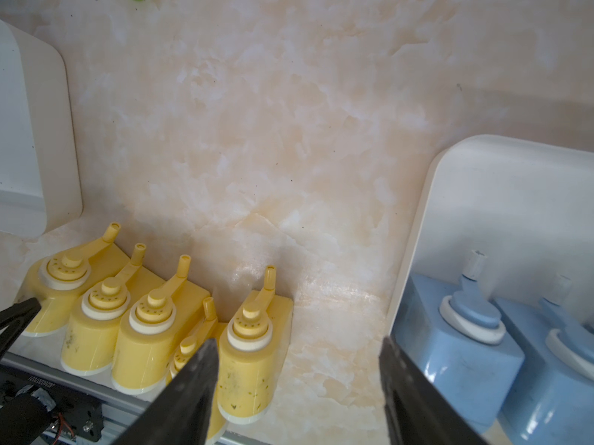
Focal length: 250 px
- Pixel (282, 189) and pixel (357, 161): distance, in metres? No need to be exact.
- about 0.07 metres
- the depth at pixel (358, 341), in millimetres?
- about 256 millimetres
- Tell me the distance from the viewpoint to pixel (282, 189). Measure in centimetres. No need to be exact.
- about 23 centimetres
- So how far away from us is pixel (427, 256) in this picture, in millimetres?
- about 218 millimetres
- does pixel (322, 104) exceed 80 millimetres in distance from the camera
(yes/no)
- yes
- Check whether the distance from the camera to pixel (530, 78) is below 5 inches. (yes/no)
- no
